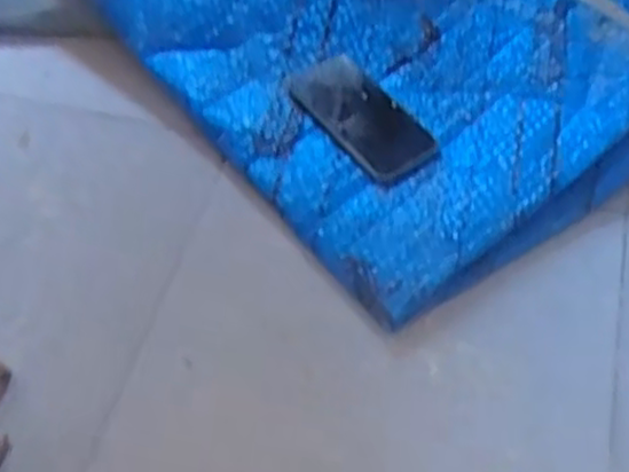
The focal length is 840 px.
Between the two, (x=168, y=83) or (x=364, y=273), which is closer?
(x=364, y=273)

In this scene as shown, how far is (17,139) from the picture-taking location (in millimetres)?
891

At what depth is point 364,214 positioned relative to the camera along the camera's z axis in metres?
0.786

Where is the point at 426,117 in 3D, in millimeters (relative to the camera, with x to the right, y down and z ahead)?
(117, -124, 867)

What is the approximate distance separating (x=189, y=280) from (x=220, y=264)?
0.102ft

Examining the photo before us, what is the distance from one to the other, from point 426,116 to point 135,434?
1.385ft

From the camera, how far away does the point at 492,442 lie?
665mm

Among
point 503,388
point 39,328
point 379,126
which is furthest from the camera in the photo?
point 379,126

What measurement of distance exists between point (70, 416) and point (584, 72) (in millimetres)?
595

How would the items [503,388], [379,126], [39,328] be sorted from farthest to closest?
[379,126] → [39,328] → [503,388]

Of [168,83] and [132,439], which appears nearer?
[132,439]

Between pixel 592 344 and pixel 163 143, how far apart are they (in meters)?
0.467

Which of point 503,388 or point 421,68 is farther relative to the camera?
point 421,68

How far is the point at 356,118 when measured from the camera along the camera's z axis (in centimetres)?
85.5

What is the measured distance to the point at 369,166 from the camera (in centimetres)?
82.4

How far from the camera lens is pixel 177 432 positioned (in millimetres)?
694

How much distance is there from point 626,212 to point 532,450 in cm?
26.5

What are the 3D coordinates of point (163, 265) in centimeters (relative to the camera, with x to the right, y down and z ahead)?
(-13.7, 2.7, 78.6)

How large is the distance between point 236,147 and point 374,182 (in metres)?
0.141

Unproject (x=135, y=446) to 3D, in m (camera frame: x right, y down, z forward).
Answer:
(-0.142, 0.168, 0.690)

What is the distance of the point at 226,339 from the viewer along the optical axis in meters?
0.733

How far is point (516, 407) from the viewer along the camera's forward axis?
0.678 meters

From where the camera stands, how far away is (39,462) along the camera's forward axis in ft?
2.243
